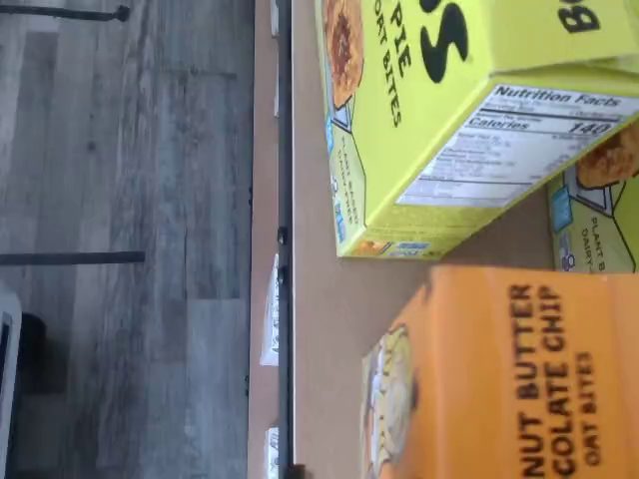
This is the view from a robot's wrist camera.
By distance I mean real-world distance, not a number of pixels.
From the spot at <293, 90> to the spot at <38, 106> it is 893 millimetres.
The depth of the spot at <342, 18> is 246 millimetres.
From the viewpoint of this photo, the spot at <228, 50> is 1111 millimetres away.
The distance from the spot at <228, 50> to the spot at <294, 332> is 953 millimetres.
